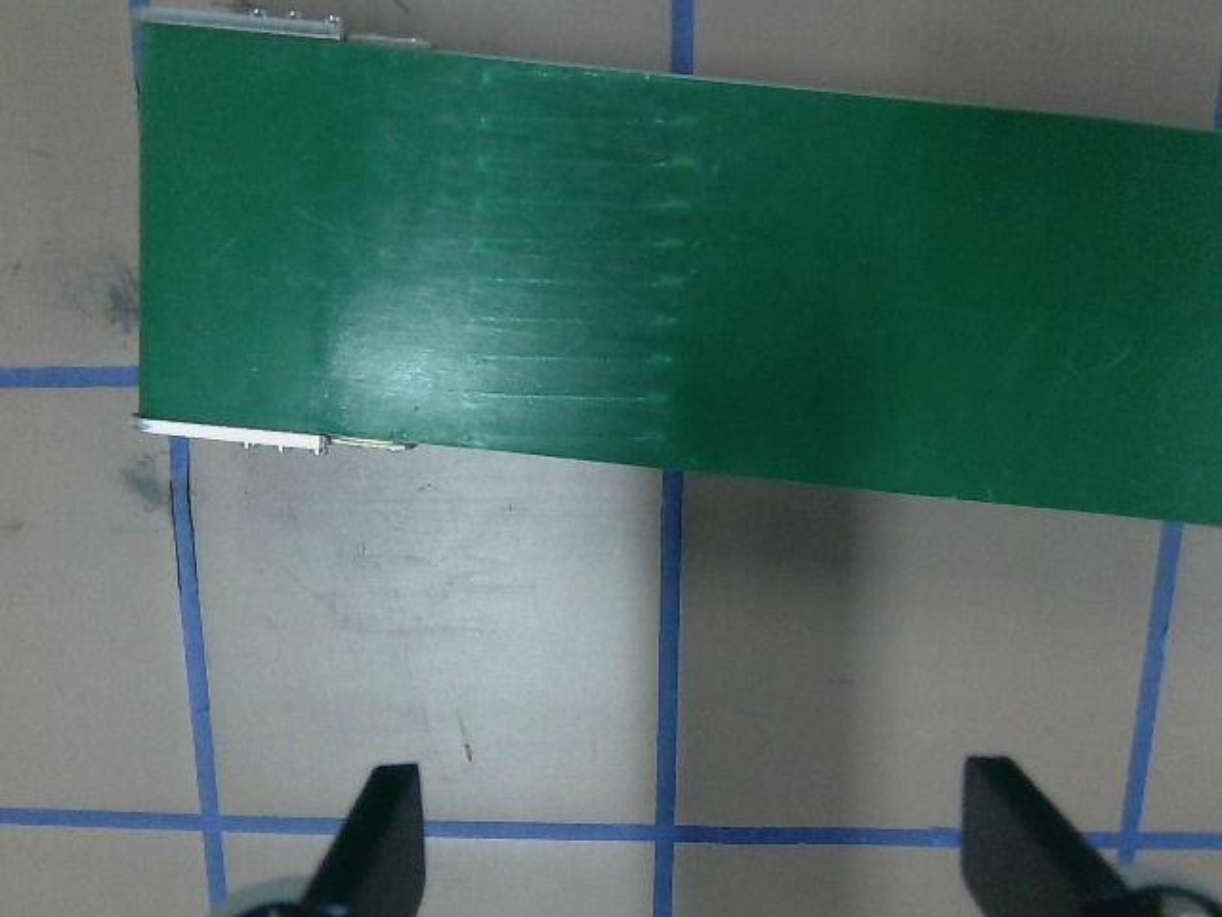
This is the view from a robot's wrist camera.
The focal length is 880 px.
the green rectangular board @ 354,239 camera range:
35cm
